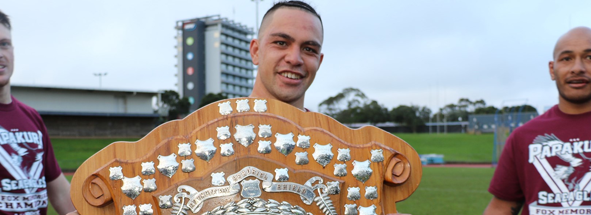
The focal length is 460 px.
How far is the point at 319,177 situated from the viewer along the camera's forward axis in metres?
1.56

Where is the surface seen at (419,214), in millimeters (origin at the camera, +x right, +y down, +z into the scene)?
(2521, 2182, 9401)

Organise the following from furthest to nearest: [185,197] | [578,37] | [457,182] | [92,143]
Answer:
[92,143]
[457,182]
[578,37]
[185,197]

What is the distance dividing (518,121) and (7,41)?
25.1m

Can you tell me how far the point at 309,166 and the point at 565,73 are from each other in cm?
179

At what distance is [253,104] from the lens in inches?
63.3

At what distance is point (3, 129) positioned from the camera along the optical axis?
103 inches

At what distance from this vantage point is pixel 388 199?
1.66 meters

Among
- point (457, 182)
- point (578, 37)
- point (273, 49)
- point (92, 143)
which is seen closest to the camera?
point (273, 49)

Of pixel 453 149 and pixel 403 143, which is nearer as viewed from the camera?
pixel 403 143

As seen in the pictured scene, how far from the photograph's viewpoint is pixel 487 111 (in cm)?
7230

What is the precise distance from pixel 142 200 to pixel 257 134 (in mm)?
437

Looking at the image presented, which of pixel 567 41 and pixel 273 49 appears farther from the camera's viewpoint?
pixel 567 41

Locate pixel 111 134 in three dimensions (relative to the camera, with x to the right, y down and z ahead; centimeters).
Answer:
(-1831, 269, 4618)

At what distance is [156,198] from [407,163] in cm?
86

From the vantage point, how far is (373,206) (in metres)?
1.59

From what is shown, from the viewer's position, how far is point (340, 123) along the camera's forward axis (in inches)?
63.3

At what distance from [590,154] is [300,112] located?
6.15ft

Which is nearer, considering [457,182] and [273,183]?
[273,183]

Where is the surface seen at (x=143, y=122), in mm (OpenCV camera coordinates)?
(-16204, 1635, 49512)

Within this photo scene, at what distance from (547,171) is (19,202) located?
2.99 metres

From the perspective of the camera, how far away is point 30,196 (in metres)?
2.68

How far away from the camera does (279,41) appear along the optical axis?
2.03 m
